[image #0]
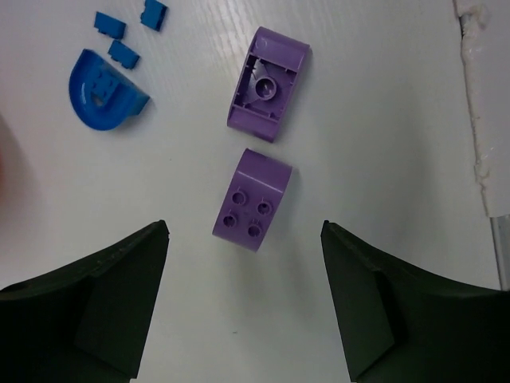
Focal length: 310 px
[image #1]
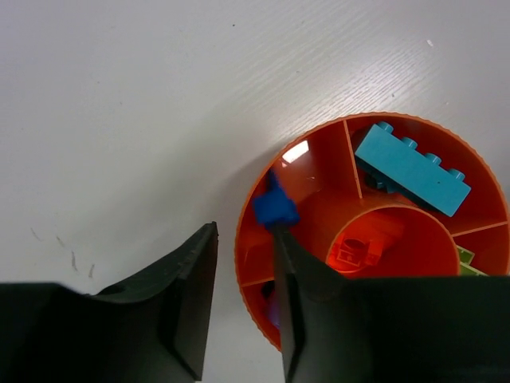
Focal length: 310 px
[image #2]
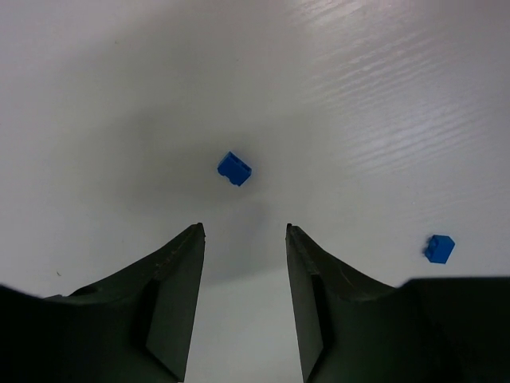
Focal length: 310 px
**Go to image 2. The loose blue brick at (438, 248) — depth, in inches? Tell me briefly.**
Roughly 7.3 inches from the viewpoint.

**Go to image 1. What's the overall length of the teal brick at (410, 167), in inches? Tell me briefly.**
Best guess, 2.5 inches.

